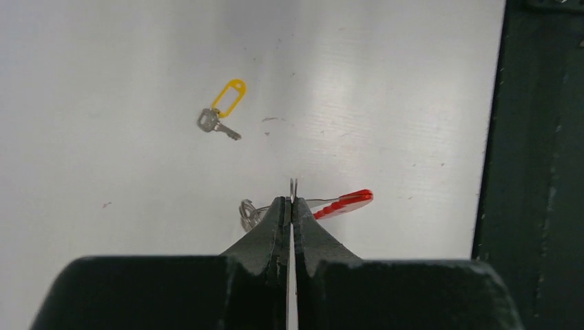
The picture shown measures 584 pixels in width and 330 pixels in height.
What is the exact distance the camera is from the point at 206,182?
1.108 feet

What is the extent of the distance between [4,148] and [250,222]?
31.9 centimetres

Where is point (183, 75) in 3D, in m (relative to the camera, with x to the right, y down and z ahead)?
(-0.130, -0.107, 0.344)

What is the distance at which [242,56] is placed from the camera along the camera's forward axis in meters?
0.34

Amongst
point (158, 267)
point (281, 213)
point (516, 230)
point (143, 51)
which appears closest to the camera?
point (158, 267)

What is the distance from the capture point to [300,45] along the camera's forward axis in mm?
333

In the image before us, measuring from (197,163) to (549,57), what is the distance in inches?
15.56

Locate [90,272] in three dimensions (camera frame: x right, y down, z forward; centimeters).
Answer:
(-2.3, 1.2, 3.3)

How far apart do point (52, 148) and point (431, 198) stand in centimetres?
44.3

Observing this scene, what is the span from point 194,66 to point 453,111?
29.2 cm

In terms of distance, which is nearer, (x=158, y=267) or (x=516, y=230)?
(x=158, y=267)

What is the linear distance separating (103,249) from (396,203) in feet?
1.11

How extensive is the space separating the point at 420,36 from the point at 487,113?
0.11m

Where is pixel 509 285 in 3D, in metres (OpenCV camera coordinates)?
(0.221, 0.123, 0.306)

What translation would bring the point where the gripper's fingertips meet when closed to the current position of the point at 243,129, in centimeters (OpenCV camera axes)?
(-5.8, -6.1, 18.7)

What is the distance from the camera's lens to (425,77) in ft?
1.05

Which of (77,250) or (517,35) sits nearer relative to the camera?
(517,35)

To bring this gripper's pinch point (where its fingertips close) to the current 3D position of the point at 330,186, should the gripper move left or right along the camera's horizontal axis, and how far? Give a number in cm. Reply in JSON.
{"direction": "right", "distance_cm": 3.9}

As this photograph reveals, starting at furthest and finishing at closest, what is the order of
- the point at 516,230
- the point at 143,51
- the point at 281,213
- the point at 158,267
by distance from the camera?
the point at 143,51 → the point at 516,230 → the point at 281,213 → the point at 158,267

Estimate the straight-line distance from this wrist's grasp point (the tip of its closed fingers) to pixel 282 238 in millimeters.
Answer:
57

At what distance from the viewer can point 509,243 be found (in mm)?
307

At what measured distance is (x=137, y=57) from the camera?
350 millimetres

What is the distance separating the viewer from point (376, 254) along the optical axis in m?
0.32

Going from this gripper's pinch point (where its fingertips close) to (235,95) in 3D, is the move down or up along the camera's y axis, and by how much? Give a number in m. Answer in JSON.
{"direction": "up", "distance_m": 0.100}

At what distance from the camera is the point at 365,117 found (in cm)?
32.5

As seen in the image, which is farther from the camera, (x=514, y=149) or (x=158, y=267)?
(x=514, y=149)

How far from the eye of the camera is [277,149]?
0.33 meters
